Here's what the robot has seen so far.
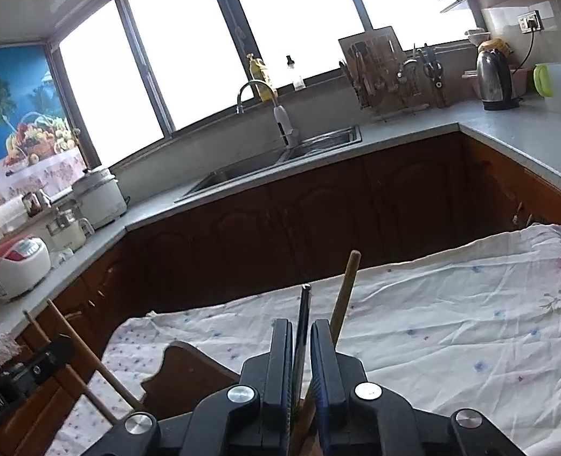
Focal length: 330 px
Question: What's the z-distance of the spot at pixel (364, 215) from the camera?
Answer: 1.19 m

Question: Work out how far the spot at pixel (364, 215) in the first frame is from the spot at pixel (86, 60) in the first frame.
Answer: 2.13 m

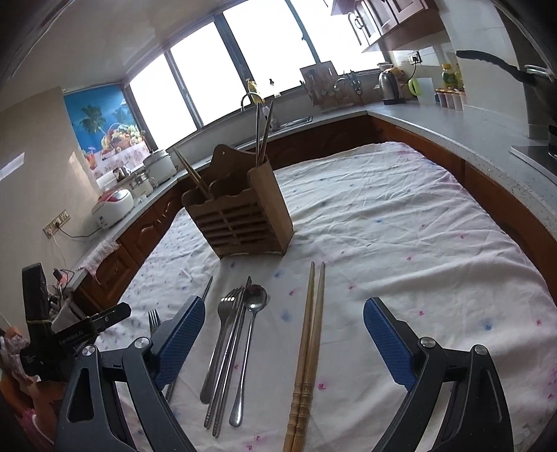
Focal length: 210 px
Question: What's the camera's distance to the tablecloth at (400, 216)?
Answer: 0.30 m

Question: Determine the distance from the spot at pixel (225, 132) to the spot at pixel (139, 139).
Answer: 1.09 m

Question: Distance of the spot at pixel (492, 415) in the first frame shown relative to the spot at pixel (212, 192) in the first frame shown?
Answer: 1.20 m

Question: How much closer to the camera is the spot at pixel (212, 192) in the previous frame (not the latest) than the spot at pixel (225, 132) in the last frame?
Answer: 0.52 m

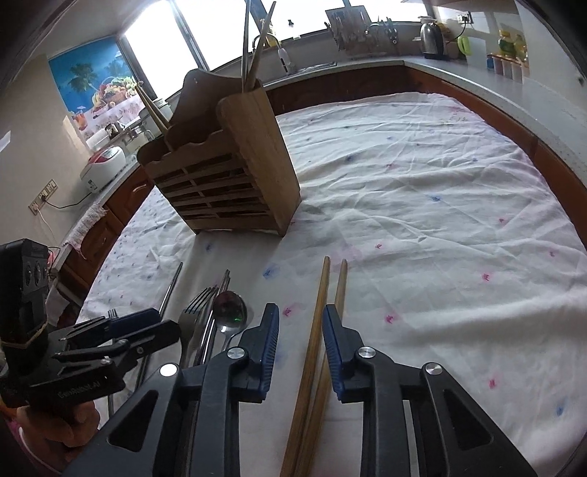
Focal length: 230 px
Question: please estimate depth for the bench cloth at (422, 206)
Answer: 0.19 m

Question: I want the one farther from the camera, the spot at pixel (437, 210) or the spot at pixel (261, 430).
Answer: The spot at pixel (437, 210)

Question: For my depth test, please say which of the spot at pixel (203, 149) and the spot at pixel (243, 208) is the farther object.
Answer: The spot at pixel (243, 208)

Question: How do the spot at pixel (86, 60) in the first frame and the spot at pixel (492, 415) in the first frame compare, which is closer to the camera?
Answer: The spot at pixel (492, 415) in the first frame

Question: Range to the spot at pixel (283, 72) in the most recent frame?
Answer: 1.28 m

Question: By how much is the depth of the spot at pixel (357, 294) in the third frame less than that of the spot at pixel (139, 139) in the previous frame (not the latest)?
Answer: 1.68 m

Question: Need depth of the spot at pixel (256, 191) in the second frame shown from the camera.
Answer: 0.28 m

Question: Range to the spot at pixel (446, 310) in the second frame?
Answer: 0.16 m

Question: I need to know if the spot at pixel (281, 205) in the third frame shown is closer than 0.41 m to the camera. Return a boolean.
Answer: True

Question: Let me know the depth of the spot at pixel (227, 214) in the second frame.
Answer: 0.32 m

